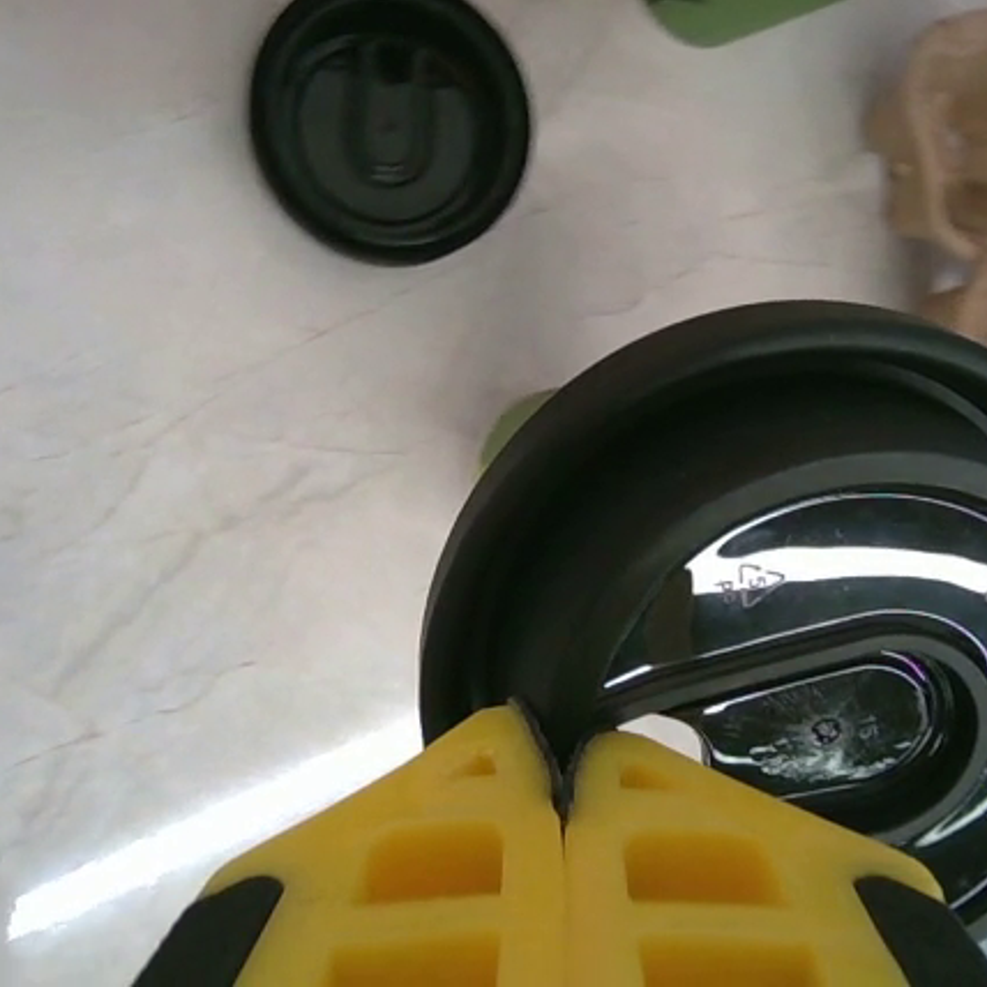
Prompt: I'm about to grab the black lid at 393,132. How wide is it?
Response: 4 inches

